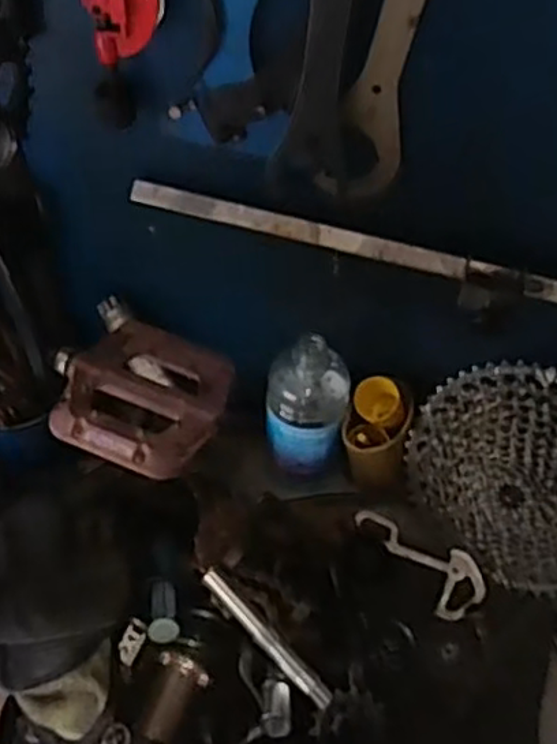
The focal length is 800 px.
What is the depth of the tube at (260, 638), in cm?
59.6
